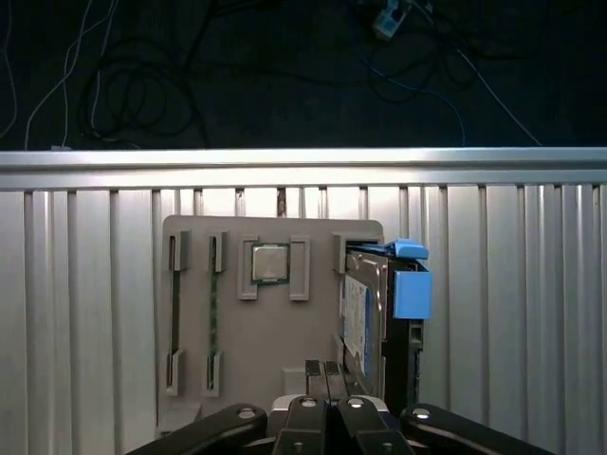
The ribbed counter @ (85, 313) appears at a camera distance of 0.354 metres.
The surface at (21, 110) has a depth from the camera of 1.186 metres.
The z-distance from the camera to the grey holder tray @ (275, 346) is 0.354 metres.
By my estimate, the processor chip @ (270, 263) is 0.346 metres from the camera.
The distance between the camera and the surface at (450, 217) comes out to 0.371 metres.
